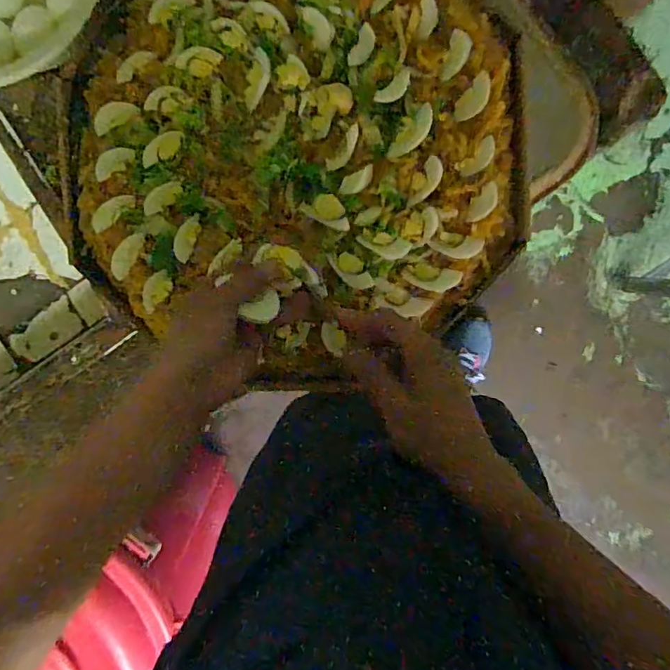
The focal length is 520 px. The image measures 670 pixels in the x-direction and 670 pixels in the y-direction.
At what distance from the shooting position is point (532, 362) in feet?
4.097

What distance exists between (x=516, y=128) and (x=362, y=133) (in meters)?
0.131

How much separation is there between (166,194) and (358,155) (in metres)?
0.174

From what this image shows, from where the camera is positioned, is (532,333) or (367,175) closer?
(367,175)

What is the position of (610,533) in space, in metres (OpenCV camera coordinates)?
(0.643, 0.455, 1.255)

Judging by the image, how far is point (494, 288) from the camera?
4.138 feet

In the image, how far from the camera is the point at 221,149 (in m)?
0.451

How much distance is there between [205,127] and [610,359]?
3.669 feet

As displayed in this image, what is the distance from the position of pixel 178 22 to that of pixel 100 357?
1.096ft

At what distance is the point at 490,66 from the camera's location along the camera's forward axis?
1.359 ft

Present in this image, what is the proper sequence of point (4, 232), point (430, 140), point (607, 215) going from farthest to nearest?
point (607, 215)
point (4, 232)
point (430, 140)

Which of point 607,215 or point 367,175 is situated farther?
point 607,215

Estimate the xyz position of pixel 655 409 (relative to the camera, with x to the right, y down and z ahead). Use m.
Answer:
(0.747, 0.166, 1.232)

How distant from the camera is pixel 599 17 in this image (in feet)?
1.478

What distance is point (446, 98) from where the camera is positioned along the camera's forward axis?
1.369 feet

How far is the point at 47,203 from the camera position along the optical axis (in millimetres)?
535

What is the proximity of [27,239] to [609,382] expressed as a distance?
1.211 meters

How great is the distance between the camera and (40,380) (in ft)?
1.861

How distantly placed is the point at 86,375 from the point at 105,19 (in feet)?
1.126

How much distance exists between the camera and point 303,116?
0.435m

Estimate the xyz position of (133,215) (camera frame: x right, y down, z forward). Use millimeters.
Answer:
(-179, -108, 457)

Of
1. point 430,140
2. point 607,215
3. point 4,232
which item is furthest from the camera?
point 607,215

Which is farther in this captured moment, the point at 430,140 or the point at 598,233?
the point at 598,233
